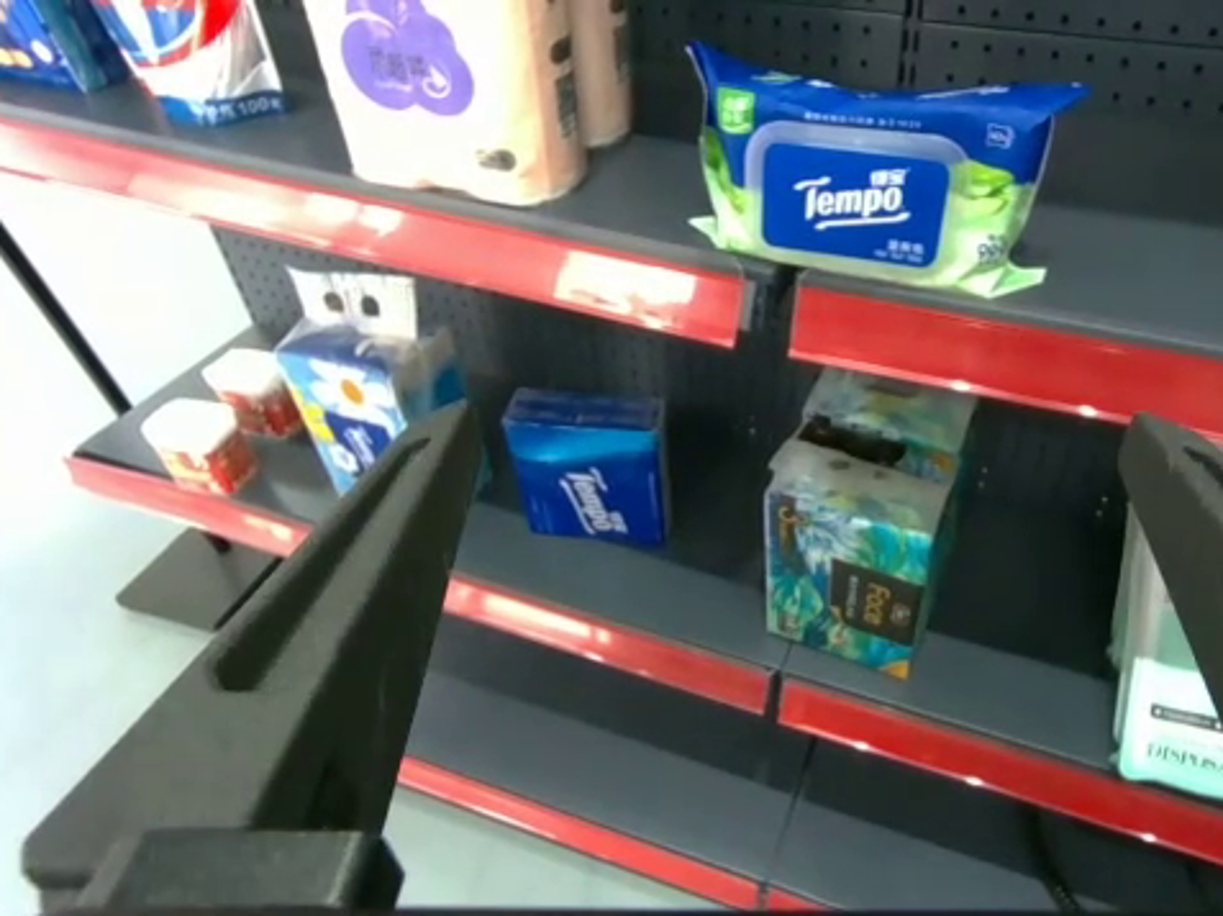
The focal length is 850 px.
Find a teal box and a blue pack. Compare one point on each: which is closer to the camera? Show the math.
Teal box: at (855, 514), depth ≈ 62.3 cm
Blue pack: at (585, 440), depth ≈ 78.1 cm
Compare the depths: 62.3 < 78.1
Closer: teal box
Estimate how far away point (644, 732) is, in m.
1.134
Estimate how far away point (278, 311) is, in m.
1.147
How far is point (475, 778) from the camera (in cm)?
110.6
